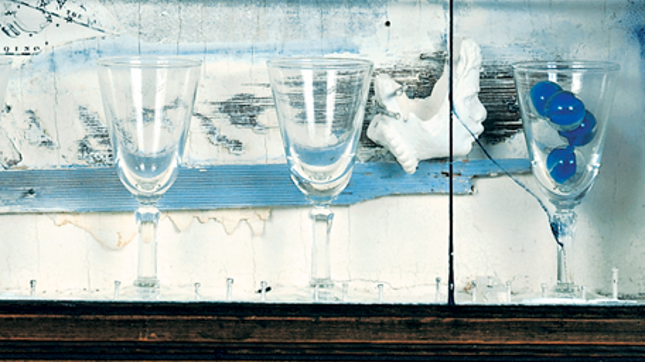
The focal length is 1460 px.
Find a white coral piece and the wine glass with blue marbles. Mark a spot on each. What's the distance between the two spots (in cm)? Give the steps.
White coral piece: pixel (432, 113), depth: about 56.4 cm
Wine glass with blue marbles: pixel (565, 137), depth: about 54.3 cm
Gap across the image: about 4.7 cm
Depth gap = 56.4 - 54.3 = 2.1 cm
Straight-line distance = sqrt(gap across the image^2 + depth gap^2) = sqrt(4.7^2 + 2.1^2) = 5.1 cm
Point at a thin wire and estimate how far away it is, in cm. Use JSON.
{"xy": [449, 64], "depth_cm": 56.2}
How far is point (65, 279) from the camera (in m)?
0.57
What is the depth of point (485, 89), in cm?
56.4
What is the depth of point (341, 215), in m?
0.57
